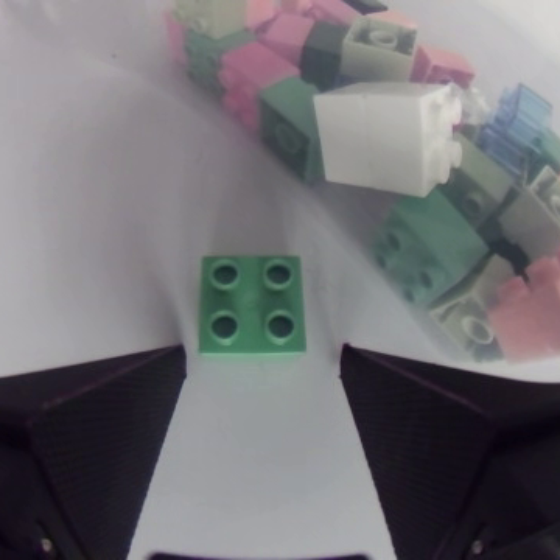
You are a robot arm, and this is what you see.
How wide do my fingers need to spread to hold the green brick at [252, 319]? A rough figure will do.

3 centimetres.

